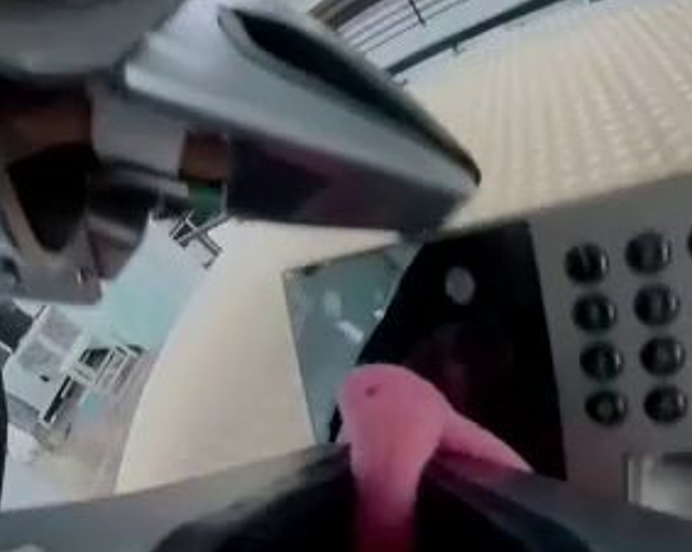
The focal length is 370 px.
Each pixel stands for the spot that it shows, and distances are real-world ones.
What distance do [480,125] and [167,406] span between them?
18.48 inches

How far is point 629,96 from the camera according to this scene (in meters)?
0.256

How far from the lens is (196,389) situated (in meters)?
0.371

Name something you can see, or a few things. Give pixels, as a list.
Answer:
- pink cloth [399,448]

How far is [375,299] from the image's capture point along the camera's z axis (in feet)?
0.378

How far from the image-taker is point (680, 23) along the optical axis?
0.280 meters

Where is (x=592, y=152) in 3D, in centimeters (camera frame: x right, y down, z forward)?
(19.1, -9.7, 24.3)

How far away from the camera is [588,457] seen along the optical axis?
0.258ft

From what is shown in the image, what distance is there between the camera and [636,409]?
71mm

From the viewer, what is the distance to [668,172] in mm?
184

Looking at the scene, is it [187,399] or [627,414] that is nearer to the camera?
[627,414]

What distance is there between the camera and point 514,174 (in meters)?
0.286

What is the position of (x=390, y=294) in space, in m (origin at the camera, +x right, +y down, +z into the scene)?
(0.013, 0.006, 0.112)

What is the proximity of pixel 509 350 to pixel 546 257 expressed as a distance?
2.7 cm

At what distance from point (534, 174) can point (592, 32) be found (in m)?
0.327

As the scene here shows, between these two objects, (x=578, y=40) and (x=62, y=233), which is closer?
(x=62, y=233)

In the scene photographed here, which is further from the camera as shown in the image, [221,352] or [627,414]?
[221,352]

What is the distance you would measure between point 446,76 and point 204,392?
1.940 feet
